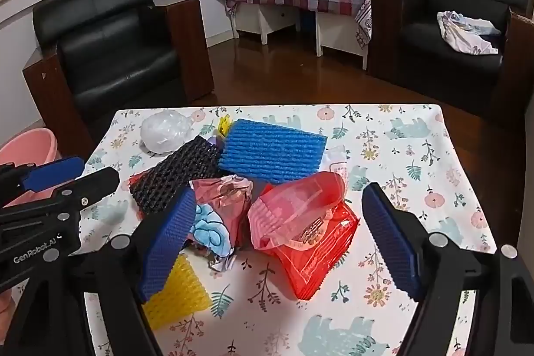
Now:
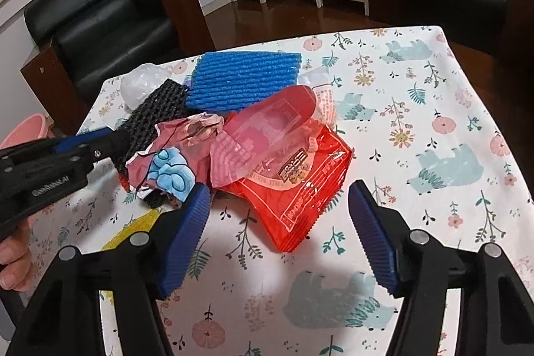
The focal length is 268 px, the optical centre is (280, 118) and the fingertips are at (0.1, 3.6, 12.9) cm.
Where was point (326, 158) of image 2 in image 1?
[337, 225]
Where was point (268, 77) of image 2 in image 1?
[298, 155]
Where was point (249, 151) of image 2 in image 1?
[278, 217]
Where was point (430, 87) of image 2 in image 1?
[425, 165]
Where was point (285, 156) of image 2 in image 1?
[306, 222]
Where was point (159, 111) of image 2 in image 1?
[188, 166]
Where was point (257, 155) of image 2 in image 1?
[284, 220]
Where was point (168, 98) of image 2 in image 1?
[198, 154]
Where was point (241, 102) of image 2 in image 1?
[272, 172]
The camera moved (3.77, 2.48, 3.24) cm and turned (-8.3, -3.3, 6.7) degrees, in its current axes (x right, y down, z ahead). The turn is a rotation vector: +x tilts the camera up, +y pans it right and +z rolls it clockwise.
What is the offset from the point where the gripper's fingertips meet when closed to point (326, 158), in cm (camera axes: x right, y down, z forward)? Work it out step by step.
In image 1: (337, 225)
Lens distortion: too large to triangulate
Depth by eye ≈ 19.2 cm
Right of the camera = (x - centre x) * depth / focal length = (326 - 280) * 19.2 / 268 = 3.3 cm
Down from the camera = (y - centre y) * depth / focal length = (158 - 118) * 19.2 / 268 = 2.9 cm
Offset = (right, down, depth) - fingertips = (3.3, 2.9, 19.2) - (0.1, 3.6, 12.9) = (3.2, -0.7, 6.3) cm
If I closed now, would that point be between the fingertips? no
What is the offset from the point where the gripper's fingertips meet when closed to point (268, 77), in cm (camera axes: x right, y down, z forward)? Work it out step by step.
In image 1: (298, 155)
Lens distortion: small
Without the rotation = (298, 155) rotated by (8.3, 3.3, -6.7) degrees = (315, 113)
Disparity in x = 315 - 268 = 47 px
Pixels from centre = 315 - 280 = 35 px
Depth = (focal length * move right - pixels from centre * move ahead) / disparity = (268 * 3.77 - 35 * 3.24) / 47 = (1010.36 - 113.4) / 47 = 896.96 / 47 = 19.1 cm
Right of the camera = (x - centre x) * depth / focal length = (268 - 280) * 19.1 / 268 = -0.9 cm
Down from the camera = (y - centre y) * depth / focal length = (77 - 118) * 19.1 / 268 = -2.9 cm
Offset = (right, down, depth) - fingertips = (-0.9, -2.9, 19.1) - (0.1, 3.6, 12.9) = (-1.0, -6.5, 6.2) cm
If I closed now, would that point be between the fingertips? no
